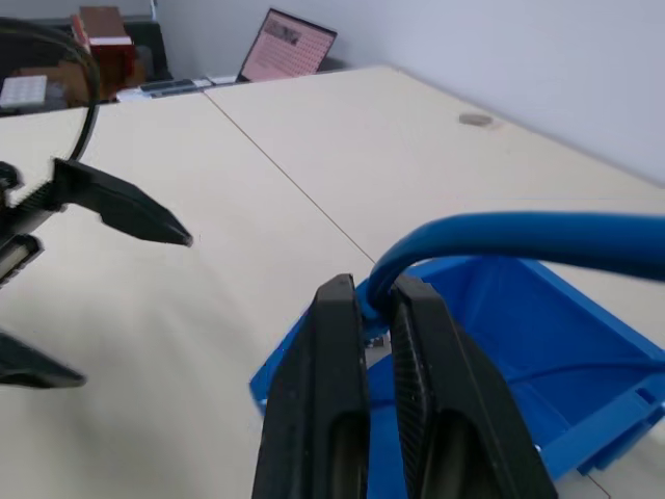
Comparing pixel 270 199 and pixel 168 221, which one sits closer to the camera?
pixel 168 221

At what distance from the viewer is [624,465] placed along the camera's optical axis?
0.706ft

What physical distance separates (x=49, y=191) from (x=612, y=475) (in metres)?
0.322

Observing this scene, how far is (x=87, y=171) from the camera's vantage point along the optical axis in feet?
0.653

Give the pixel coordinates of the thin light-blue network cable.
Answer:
[520,237]

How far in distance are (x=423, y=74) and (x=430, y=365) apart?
0.765m

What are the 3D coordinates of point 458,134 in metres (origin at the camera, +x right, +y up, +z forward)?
(0.185, 0.171, 0.582)

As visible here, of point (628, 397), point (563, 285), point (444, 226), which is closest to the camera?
point (444, 226)

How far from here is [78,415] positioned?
0.234m

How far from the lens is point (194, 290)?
317 mm

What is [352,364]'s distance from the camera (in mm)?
64

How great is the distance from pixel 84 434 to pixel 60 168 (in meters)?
0.146

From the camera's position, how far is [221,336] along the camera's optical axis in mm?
284

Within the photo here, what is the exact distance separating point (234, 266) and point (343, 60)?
69.6 cm

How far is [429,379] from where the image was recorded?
0.062m

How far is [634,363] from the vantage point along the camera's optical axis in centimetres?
18.8

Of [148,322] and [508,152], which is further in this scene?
[508,152]

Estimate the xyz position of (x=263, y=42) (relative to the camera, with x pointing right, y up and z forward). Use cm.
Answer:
(-17.8, 56.8, 108.2)
